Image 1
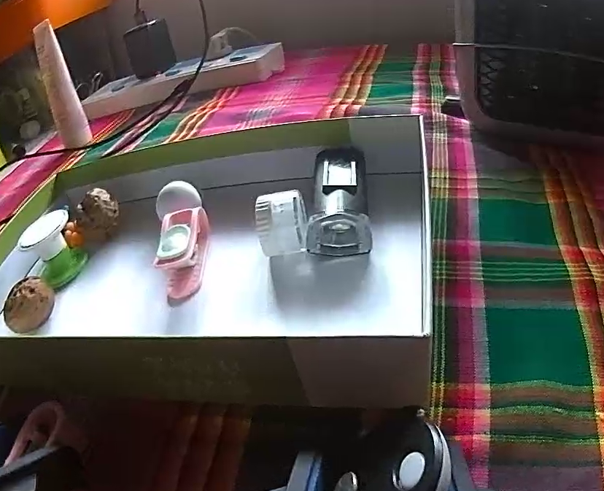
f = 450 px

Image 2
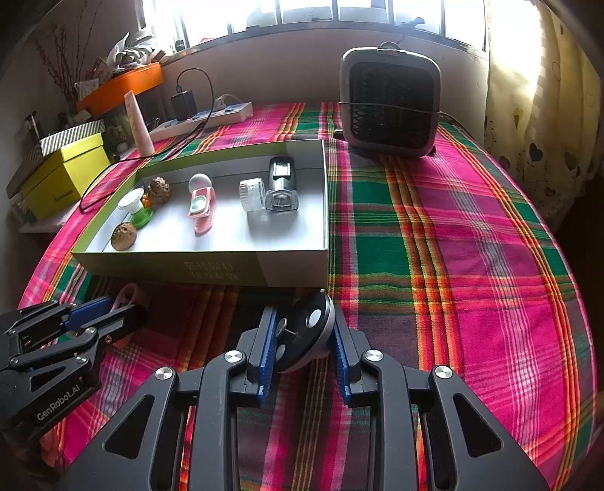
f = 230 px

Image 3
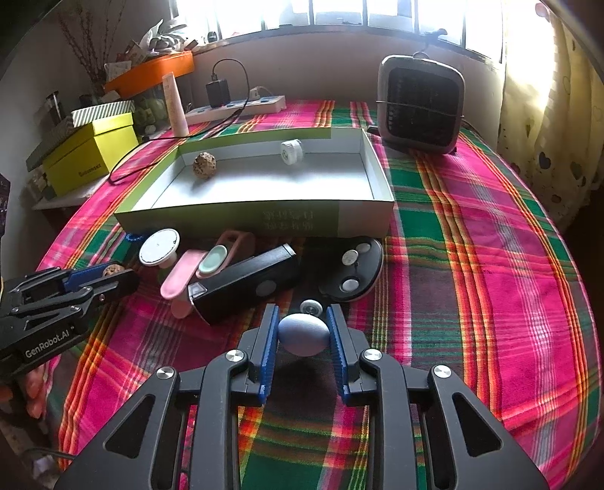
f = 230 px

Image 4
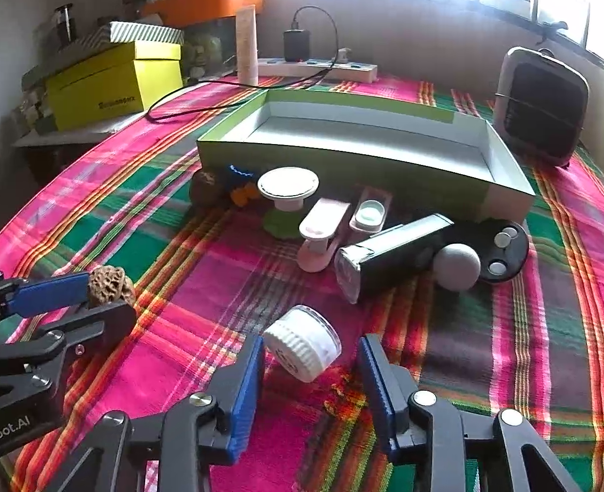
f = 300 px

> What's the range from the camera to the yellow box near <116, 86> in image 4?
0.387 m.
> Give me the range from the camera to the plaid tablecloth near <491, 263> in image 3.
0.143 m.
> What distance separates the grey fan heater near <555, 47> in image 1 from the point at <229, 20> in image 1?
0.516 m.
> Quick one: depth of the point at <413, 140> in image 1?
0.225 m.
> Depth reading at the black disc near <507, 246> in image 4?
0.140 m.
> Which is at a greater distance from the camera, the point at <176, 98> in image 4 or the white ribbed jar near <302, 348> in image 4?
The point at <176, 98> in image 4.
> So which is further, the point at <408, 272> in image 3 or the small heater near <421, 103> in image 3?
The small heater near <421, 103> in image 3.
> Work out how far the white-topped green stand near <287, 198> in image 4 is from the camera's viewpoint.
0.154 m.
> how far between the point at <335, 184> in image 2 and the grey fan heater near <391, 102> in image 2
0.119 m.
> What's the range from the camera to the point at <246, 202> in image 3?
0.150 m.
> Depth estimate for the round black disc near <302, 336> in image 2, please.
0.097 m.
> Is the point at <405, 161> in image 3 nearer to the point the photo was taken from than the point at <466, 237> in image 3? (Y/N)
N.
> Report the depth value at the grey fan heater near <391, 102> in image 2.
0.198 m.
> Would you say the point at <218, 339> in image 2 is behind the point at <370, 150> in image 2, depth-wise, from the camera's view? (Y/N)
N.
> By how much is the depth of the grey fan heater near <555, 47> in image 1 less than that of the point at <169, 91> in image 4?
0.272 m.
